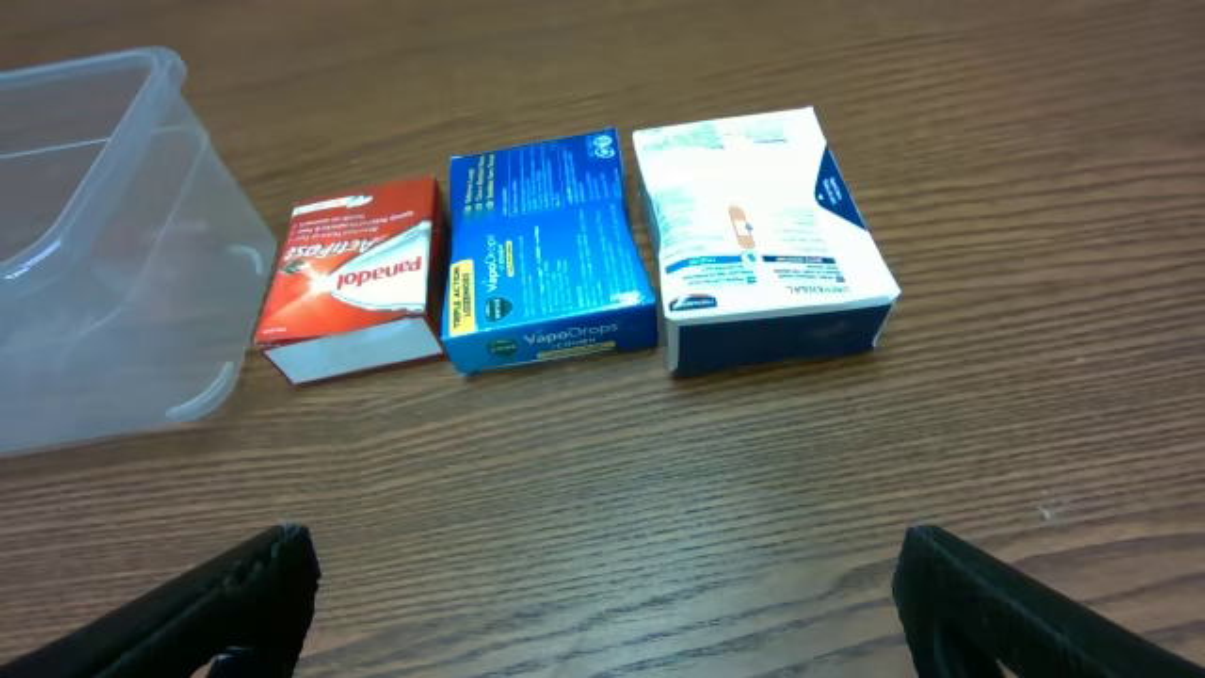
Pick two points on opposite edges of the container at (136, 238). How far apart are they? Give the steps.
Physical size ≈ 15.6 cm
Edge pixels: (137, 49), (137, 428)
Apparent size = 428 − 49 = 379 px
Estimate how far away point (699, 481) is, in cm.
21.1
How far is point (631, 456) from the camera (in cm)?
22.0
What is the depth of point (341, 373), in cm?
26.0
